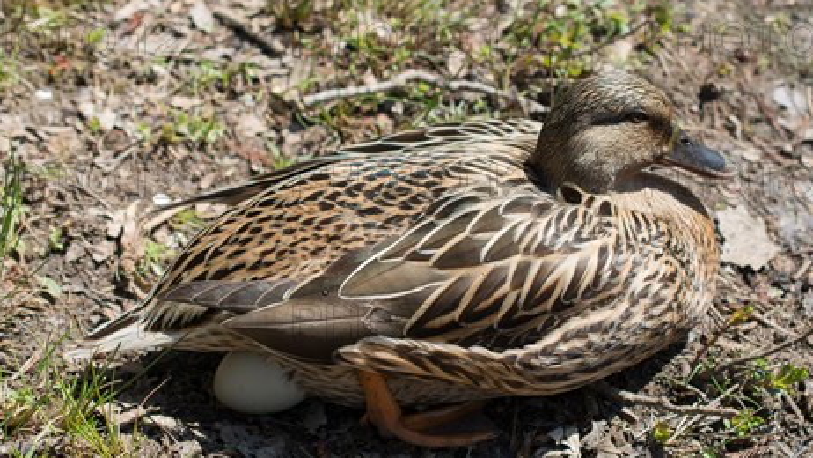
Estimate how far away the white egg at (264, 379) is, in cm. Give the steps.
Edges: (215, 371), (304, 399)
Real span ≈ 35.1 cm
Span in the image = √((304 - 215)² + (399 - 371)²) = 93 px
Focal length ≈ 1220 px
Distance from the camera = focal length × real span / span in the image = 1220 × 35.1 / 93 = 460.5 cm
